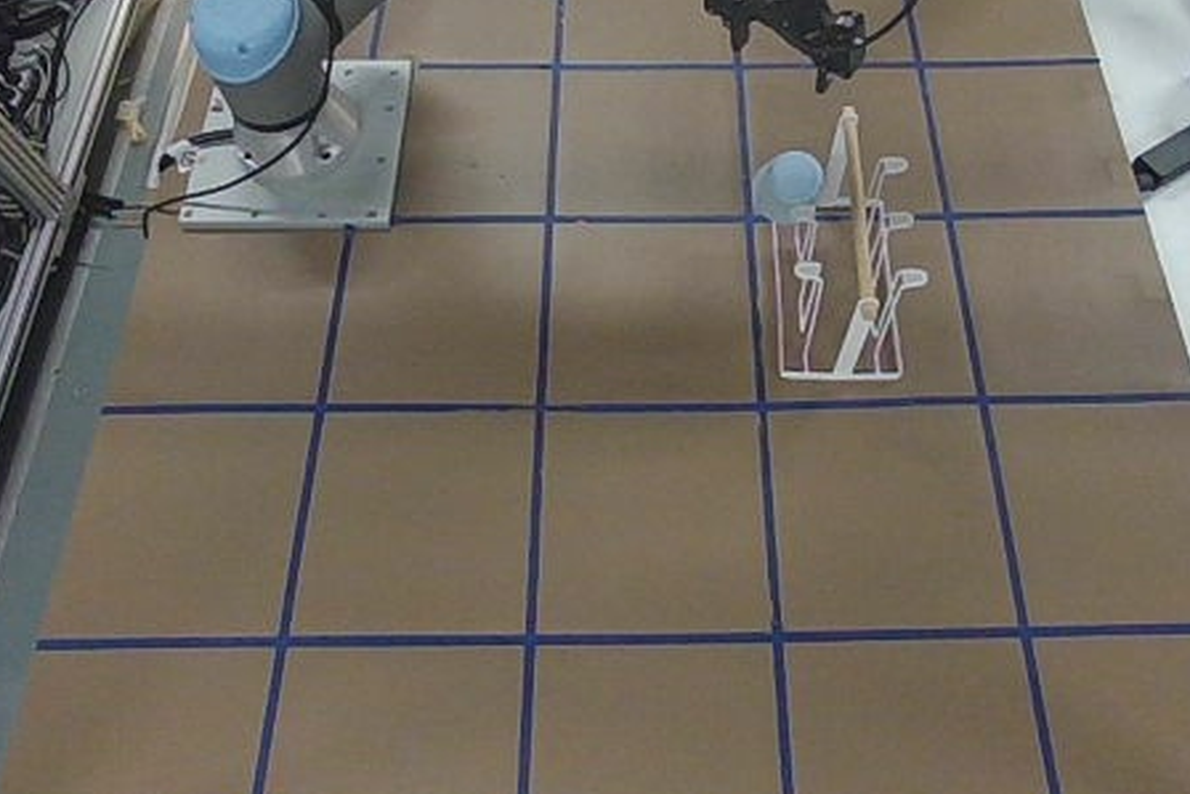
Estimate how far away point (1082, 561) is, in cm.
97.8
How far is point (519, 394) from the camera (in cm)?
107.2
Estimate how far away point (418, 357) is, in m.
1.093
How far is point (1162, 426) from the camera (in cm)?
104.8
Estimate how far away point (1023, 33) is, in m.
1.321
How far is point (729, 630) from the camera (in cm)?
94.9
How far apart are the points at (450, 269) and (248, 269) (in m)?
0.237
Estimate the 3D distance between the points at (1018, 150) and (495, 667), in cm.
85.9
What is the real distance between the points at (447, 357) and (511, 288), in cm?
11.0
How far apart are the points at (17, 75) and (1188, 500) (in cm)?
228.2
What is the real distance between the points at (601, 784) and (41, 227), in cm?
166.2
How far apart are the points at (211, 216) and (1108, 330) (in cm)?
104.9
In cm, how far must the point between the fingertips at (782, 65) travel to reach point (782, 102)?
35.1
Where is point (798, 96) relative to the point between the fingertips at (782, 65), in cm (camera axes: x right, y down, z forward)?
7.0, -3.1, 35.2
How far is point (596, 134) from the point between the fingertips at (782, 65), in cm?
37.9
